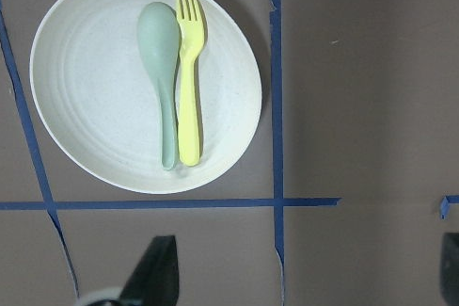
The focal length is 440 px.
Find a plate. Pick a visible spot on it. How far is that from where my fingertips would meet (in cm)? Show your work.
Where the fingertips would meet: pixel (308, 243), depth: about 15.9 cm
Plate: pixel (91, 90), depth: about 39.9 cm
Ahead = object depth - fingertip depth = 39.9 - 15.9 = 24.0 cm
Right of the fingertips: about -17.9 cm
Down from the fingertips: about -8.0 cm
Distance = sqrt(ahead^2 + right^2 + down^2) = sqrt(24.0^2 + (-17.9)^2 + (-8.0)^2) = 31.0 cm
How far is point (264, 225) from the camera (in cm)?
46.6
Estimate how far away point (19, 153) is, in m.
0.435
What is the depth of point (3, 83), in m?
0.406
